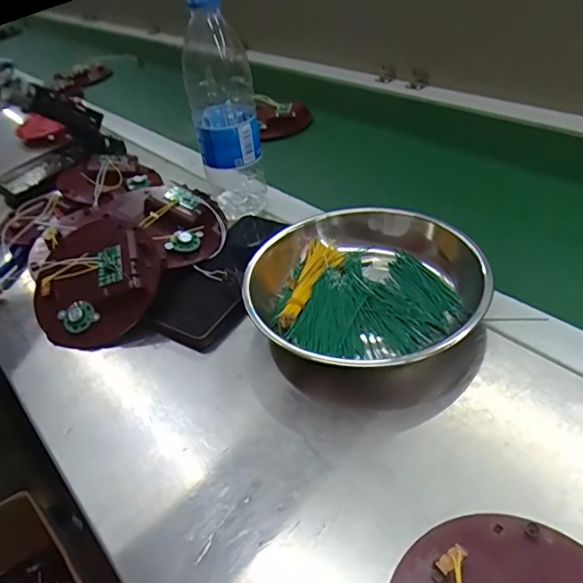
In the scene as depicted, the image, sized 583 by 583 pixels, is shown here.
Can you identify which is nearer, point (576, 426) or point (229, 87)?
point (576, 426)

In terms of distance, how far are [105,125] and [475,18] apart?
62.8 cm

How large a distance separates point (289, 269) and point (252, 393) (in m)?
0.127

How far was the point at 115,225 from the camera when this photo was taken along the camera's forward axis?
47.0 centimetres

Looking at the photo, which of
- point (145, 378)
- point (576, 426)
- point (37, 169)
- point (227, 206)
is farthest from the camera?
point (37, 169)

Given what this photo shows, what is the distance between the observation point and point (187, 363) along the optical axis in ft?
1.320

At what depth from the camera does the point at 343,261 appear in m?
0.456

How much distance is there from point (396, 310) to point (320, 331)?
64mm

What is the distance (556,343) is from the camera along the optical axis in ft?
1.228

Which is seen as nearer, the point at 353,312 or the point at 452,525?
the point at 452,525

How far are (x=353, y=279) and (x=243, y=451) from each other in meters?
0.173

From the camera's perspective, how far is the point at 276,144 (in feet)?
2.329

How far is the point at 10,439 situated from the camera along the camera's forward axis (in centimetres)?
121.4

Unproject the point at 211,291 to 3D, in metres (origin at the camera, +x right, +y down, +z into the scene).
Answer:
(-0.070, 0.000, 0.441)

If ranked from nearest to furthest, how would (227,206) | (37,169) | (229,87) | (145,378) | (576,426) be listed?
(576,426) → (145,378) → (229,87) → (227,206) → (37,169)

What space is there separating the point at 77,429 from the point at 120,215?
226 mm

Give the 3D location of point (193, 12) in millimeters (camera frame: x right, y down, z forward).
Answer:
(-82, -233, 419)

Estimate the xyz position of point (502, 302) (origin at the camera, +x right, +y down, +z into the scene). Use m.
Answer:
(0.162, 0.008, 0.396)

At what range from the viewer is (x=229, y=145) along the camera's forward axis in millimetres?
499

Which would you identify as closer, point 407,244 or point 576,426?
point 576,426

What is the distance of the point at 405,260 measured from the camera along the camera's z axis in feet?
1.513

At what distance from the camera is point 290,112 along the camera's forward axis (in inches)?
27.99

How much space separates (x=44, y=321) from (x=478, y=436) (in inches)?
14.40
